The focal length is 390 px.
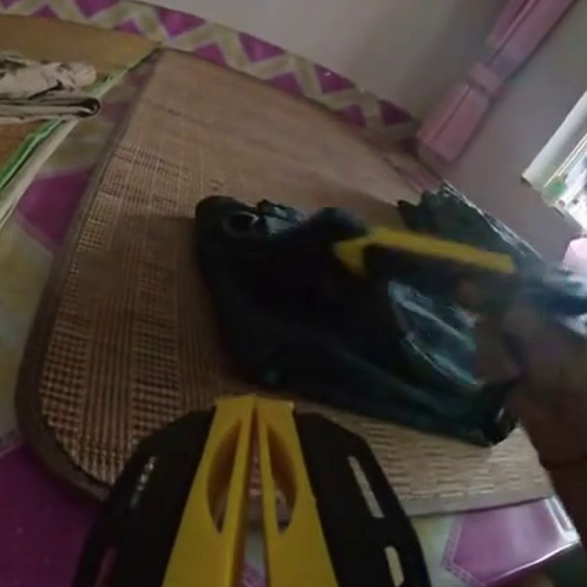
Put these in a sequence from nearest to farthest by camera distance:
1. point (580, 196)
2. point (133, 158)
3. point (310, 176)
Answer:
point (133, 158) → point (310, 176) → point (580, 196)

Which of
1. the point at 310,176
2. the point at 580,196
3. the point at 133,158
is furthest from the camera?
the point at 580,196

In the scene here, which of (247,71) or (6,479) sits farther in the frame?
(247,71)

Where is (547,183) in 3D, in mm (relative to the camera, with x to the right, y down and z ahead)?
(1381, -677, 1914)

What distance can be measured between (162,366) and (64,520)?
159mm

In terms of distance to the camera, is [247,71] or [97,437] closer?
[97,437]

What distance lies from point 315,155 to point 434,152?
1554 millimetres

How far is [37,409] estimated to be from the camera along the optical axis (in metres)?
0.24

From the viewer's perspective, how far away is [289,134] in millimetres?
1255

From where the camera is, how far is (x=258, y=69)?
219.0cm

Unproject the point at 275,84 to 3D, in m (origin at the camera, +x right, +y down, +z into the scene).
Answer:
(-0.087, -1.248, 2.214)

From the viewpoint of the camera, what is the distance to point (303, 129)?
1.43 m

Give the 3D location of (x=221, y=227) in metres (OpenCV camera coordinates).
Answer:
(-0.088, -0.084, 0.486)

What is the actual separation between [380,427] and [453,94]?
2.47m

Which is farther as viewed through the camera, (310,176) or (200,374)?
(310,176)

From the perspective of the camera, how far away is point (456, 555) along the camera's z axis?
13.16 inches

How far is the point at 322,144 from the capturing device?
136.5cm

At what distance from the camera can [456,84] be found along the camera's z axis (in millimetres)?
2234

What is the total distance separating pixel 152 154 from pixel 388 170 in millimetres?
1152

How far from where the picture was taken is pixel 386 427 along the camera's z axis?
420 mm

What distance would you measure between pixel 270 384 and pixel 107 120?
2.317 ft

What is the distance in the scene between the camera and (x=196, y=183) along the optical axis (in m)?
0.66

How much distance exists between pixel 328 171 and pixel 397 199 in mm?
284
